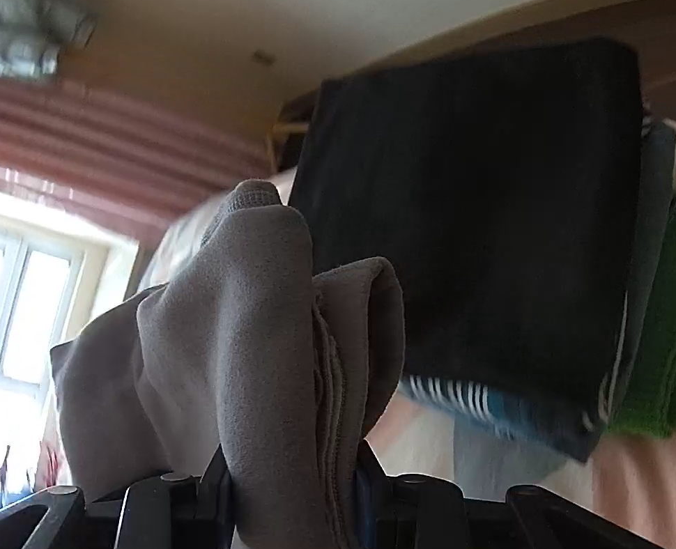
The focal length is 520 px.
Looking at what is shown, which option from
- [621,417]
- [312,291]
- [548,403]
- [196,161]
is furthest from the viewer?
[196,161]

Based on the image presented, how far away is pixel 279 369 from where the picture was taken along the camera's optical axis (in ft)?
0.365

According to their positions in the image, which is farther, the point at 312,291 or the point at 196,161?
the point at 196,161

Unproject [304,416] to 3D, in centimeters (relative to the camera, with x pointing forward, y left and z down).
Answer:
(10.8, 0.7, 3.0)

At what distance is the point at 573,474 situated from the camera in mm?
310

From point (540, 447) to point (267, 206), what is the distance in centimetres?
29.9

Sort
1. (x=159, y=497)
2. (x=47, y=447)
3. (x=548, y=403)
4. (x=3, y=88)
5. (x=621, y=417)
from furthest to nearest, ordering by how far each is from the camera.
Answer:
(x=47, y=447), (x=3, y=88), (x=621, y=417), (x=548, y=403), (x=159, y=497)

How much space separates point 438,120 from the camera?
273 millimetres

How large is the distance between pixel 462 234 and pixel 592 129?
0.081 metres

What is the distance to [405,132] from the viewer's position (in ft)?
0.965

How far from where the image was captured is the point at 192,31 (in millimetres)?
1588

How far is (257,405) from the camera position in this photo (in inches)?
4.28

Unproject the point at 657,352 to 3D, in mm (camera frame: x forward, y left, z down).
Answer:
(267, -193, 41)

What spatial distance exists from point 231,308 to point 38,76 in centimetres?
166.6

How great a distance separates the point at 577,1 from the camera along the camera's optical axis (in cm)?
105.0

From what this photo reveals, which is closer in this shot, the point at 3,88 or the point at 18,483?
the point at 3,88

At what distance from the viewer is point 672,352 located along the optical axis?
10.30 inches

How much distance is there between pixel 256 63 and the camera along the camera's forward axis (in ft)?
5.750

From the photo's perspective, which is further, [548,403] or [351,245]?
[351,245]

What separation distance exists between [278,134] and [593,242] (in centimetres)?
187.4

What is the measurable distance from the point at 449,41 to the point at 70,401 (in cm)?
147.9

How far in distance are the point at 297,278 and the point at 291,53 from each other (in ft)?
5.620

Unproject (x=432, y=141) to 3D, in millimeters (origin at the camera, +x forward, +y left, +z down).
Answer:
(273, -52, -73)
